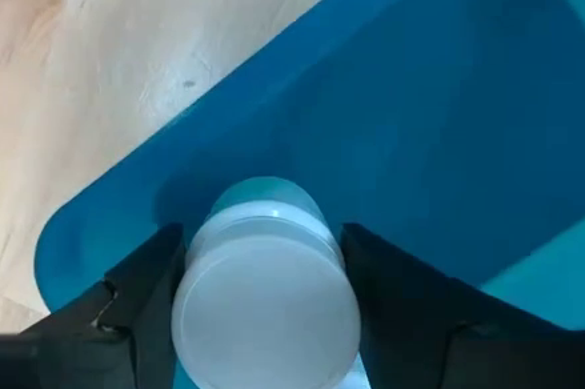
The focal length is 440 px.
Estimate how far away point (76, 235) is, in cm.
16.6
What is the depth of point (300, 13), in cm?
15.3
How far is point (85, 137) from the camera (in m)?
0.164
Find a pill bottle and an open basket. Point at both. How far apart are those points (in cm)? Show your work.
Pill bottle: at (265, 296), depth: about 7.8 cm
Open basket: at (499, 136), depth: about 15.4 cm
Difference across the image: about 9.7 cm
Depth difference = 15.4 - 7.8 = 7.6 cm
Distance = sqrt(difference across the image^2 + depth difference^2) = sqrt(9.7^2 + 7.6^2) = 12.3 cm
